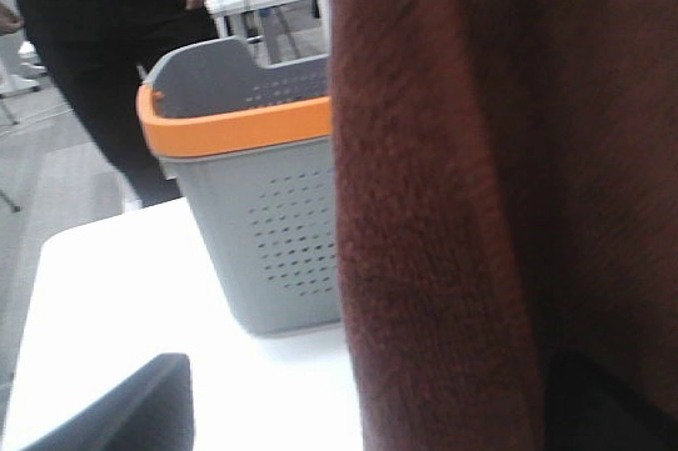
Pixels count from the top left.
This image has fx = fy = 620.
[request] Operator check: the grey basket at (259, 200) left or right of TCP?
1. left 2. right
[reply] 1.
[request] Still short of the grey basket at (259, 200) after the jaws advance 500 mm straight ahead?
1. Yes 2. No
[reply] 2.
